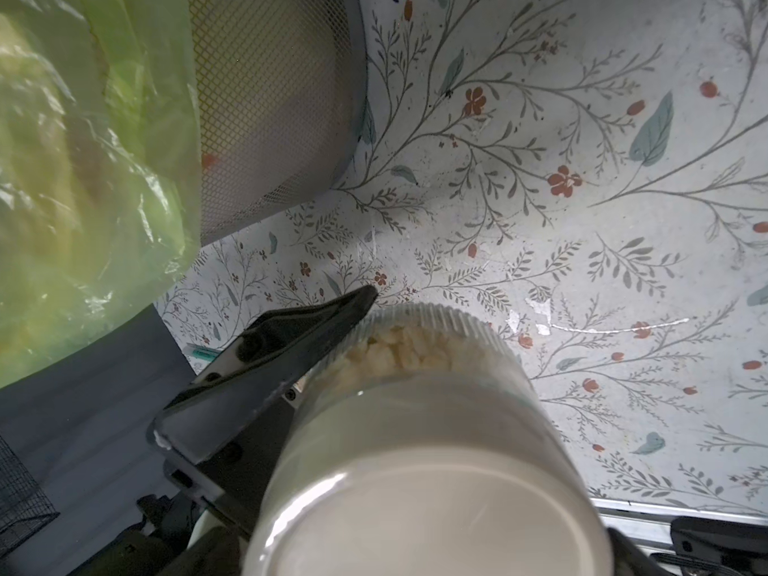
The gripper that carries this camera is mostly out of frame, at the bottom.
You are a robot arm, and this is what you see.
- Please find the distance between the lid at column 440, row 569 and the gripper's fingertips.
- 1.7 cm.
